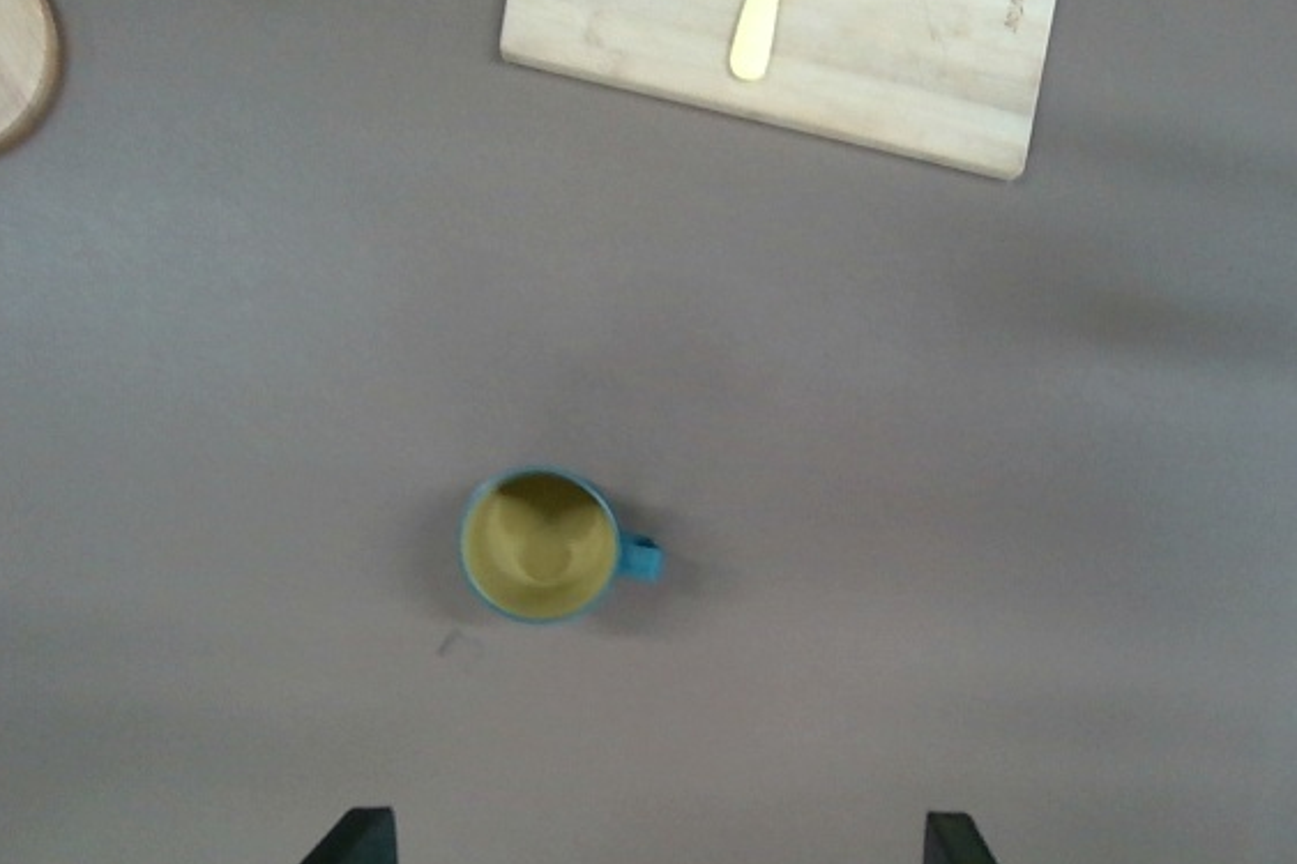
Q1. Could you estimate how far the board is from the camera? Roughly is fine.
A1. The depth is 22 inches.

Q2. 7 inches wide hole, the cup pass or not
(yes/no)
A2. yes

